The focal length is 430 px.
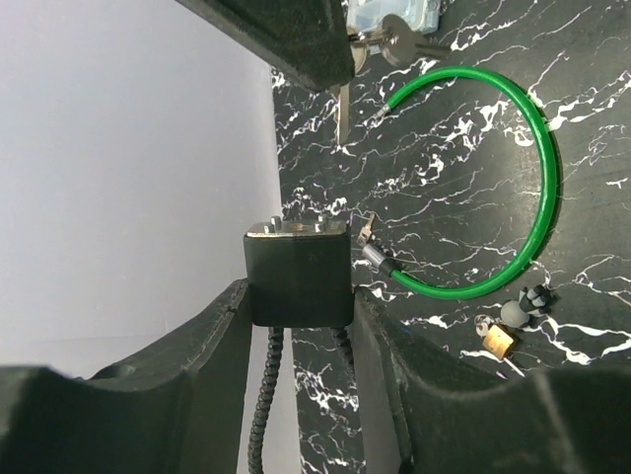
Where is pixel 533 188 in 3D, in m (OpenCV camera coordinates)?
(0.218, -0.049, 0.427)

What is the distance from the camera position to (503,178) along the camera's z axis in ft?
1.490

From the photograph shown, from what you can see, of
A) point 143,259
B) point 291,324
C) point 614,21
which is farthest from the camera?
point 143,259

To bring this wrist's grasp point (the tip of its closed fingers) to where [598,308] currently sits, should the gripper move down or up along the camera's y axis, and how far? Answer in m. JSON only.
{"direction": "down", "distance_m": 0.044}

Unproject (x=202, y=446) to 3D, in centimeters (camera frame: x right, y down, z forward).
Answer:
(-2.0, 3.6, 7.3)

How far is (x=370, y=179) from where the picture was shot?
627mm

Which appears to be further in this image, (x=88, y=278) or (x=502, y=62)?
(x=88, y=278)

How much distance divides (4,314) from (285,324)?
62.8 centimetres

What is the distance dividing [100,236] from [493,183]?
0.576 metres

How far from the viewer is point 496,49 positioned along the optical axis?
1.508 ft

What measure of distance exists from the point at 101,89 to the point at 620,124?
0.719m

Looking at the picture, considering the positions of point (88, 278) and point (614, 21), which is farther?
point (88, 278)

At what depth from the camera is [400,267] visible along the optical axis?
1.891ft

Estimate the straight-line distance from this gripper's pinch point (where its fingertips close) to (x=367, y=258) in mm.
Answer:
468

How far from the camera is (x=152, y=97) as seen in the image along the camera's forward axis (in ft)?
2.456

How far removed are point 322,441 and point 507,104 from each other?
597mm

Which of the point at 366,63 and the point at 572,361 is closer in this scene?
the point at 572,361

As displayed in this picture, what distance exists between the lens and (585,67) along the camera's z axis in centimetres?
38.7

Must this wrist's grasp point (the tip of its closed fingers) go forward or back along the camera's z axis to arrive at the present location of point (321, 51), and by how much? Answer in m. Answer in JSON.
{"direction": "back", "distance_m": 0.035}

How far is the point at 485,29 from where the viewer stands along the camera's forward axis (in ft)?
1.542

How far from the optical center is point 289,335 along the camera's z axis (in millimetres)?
816

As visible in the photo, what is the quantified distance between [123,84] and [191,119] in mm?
126

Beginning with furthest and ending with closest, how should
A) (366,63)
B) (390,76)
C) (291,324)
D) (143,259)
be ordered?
(143,259) → (366,63) → (390,76) → (291,324)

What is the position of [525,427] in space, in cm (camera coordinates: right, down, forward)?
(1.8, 1.6, 3.7)

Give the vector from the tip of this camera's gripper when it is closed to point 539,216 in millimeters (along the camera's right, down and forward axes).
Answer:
(221, -38, 263)

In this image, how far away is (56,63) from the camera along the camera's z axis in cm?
66.8

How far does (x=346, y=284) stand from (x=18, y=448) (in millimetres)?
105
